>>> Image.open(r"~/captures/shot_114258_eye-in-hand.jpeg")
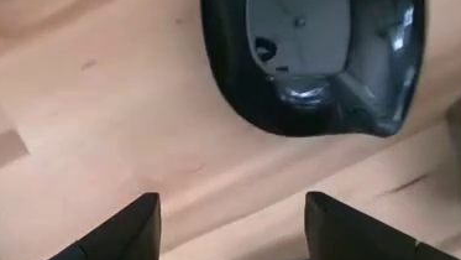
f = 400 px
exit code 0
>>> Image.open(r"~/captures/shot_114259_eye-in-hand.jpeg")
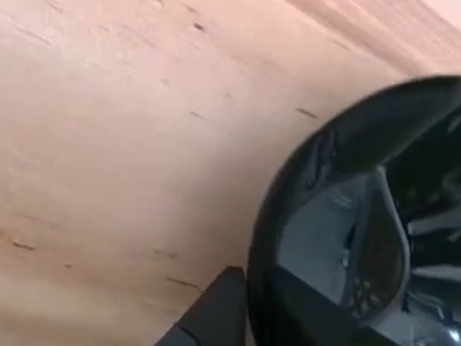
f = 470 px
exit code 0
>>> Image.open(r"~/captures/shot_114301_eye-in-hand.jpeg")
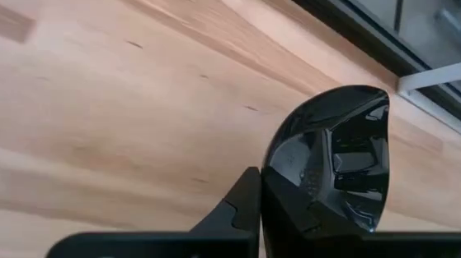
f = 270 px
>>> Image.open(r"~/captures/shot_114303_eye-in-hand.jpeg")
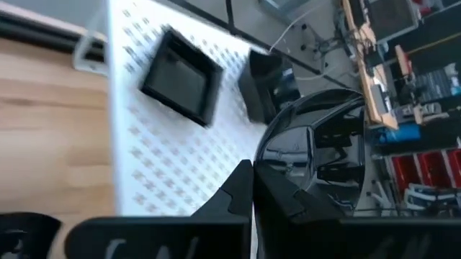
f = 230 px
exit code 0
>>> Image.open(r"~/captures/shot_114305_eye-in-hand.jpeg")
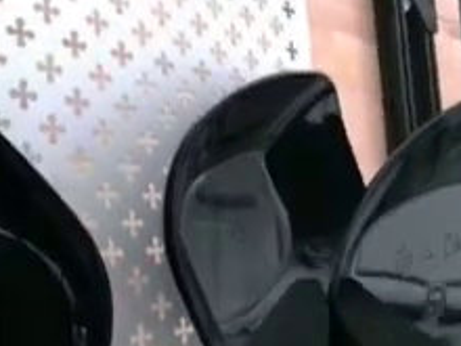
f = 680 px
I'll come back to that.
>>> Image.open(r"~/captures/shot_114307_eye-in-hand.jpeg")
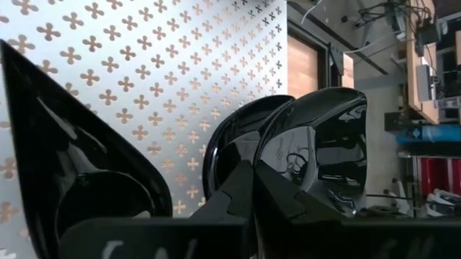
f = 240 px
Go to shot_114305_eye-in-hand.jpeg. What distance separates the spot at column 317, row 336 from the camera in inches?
Approximately 3.2 inches.
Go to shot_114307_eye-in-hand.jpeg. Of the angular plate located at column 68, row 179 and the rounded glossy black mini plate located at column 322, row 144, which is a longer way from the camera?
The rounded glossy black mini plate sits farther back.
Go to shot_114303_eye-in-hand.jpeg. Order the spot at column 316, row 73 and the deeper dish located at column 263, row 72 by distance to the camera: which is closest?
The nearer one is the deeper dish located at column 263, row 72.
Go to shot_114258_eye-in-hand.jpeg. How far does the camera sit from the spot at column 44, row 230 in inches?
Around 6.7 inches.
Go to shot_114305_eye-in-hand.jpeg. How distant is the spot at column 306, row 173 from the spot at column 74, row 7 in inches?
About 3.2 inches, straight-line.
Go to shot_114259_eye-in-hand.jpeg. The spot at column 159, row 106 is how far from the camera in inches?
About 4.2 inches from the camera.
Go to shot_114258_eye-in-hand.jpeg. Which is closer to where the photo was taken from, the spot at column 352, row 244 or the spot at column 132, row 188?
I'd say the spot at column 352, row 244.
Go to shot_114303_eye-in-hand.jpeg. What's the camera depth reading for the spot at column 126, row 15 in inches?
Maybe 7.1 inches.
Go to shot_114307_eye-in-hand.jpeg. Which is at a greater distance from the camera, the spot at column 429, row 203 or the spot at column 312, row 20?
Looks like the spot at column 429, row 203.
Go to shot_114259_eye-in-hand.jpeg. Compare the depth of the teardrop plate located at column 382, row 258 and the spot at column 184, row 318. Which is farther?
The teardrop plate located at column 382, row 258 is the more distant one.
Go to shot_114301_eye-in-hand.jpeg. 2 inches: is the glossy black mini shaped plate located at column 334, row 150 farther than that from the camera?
yep
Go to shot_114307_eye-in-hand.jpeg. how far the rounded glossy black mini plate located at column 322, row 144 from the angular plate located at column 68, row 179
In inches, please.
Roughly 4.6 inches.
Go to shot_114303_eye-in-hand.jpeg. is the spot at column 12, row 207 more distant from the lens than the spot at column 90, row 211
nope
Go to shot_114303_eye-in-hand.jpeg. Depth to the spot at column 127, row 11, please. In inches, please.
Looks like 7.1 inches.
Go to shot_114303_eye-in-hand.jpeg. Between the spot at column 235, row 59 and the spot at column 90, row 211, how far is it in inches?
~9.0 inches
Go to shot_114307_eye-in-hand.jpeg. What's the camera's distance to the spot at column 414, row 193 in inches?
Its depth is about 122.7 inches.
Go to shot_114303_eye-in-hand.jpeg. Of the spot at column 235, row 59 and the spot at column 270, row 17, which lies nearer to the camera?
The spot at column 235, row 59 is closer to the camera.
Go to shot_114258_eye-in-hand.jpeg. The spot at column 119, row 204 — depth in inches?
I'd estimate 6.8 inches.
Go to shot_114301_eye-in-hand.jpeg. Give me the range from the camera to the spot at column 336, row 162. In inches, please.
The spot at column 336, row 162 sits about 4.9 inches away.
